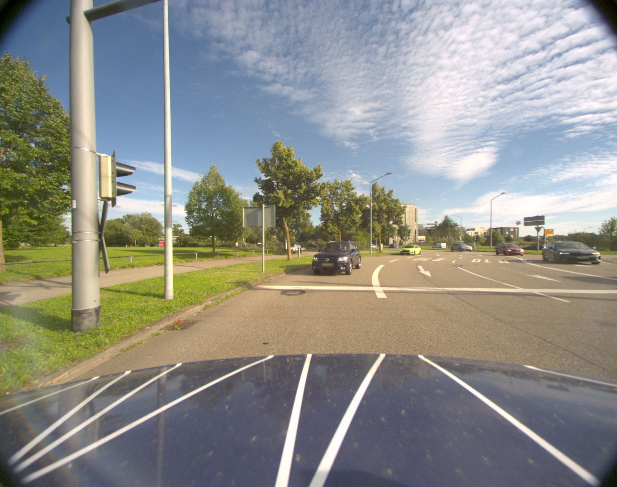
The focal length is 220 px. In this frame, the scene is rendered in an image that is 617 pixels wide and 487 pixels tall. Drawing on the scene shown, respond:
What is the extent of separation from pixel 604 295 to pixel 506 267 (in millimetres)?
7857

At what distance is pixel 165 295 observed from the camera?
560 centimetres

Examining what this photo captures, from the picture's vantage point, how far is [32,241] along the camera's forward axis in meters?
27.8

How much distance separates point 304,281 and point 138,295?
5786 millimetres

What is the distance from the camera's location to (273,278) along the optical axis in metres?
9.75

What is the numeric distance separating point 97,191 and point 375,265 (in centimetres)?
1481

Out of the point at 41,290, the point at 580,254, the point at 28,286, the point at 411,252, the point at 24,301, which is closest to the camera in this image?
the point at 24,301

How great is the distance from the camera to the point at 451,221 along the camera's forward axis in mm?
68077

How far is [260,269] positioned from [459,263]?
14191mm

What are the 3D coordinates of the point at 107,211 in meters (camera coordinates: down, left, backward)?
(-0.63, 3.67, -3.92)

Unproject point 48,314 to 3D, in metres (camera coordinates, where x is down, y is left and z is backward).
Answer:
(1.59, 6.03, -5.01)

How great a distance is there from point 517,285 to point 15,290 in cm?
1790

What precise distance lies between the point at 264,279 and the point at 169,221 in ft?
14.9

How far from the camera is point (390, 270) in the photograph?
1260 cm

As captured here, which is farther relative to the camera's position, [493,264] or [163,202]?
[493,264]

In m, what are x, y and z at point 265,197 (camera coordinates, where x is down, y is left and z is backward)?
(-3.69, 3.37, -16.55)

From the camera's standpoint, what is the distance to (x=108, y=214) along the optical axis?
385cm

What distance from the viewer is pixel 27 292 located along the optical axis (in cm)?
727

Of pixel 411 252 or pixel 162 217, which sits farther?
pixel 411 252

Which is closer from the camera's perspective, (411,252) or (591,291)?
(591,291)

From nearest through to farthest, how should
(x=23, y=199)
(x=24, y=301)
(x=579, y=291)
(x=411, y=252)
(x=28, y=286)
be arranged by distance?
1. (x=24, y=301)
2. (x=579, y=291)
3. (x=28, y=286)
4. (x=23, y=199)
5. (x=411, y=252)

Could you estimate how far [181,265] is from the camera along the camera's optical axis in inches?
568

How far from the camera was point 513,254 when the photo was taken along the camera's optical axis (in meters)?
25.5
